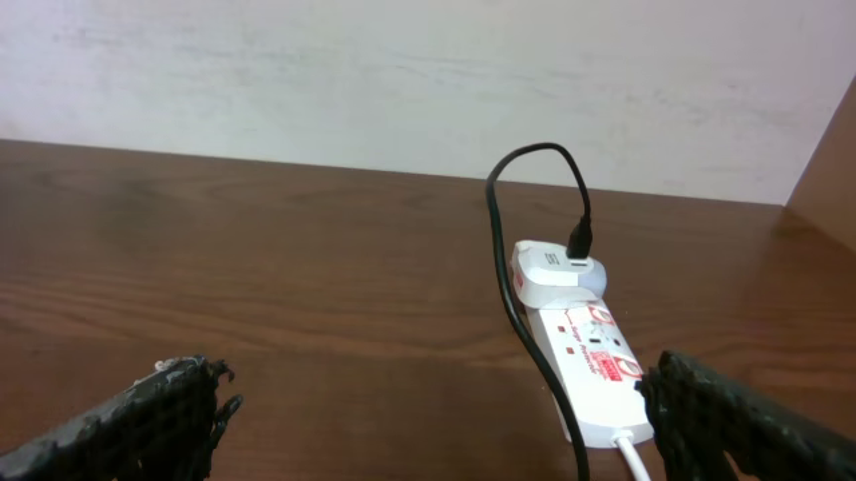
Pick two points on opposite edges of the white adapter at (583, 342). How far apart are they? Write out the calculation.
Real span ~ 15.4 cm
Opposite edges: (546, 243), (619, 438)
Span in pixels = sqrt((619 - 546)**2 + (438 - 243)**2) = 208 px
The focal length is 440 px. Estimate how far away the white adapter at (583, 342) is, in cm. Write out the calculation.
Distance = focal length * real span / span in pixels = 440 * 15.4 / 208 = 32.6 cm
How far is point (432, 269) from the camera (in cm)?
42.2
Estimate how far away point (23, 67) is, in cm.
54.8
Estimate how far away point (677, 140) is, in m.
0.603
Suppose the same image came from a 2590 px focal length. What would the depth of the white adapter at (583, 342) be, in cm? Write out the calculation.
Distance = focal length * real span / span in pixels = 2590 * 15.4 / 208 = 191.8 cm
